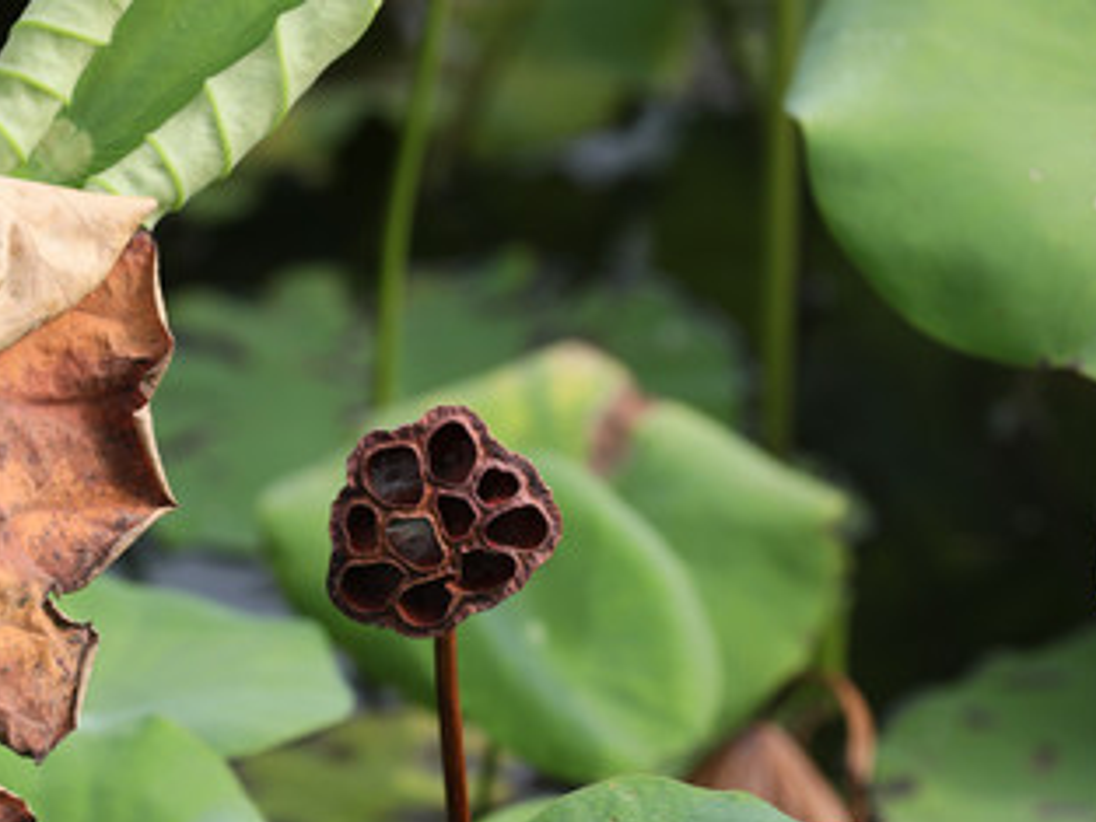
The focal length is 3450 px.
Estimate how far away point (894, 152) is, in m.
1.631
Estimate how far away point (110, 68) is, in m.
1.268
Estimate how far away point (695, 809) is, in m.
1.235
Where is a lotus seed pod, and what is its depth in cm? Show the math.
Position in the image: (435, 526)
Edges: (334, 603), (523, 459)
Apparent size = sqrt((523 - 334)^2 + (603 - 459)^2) = 238 px
Actual size ≈ 8.1 cm
Distance from the camera = focal length * actual size / apparent size = 3450 * 8.1 / 238 = 117.4 cm
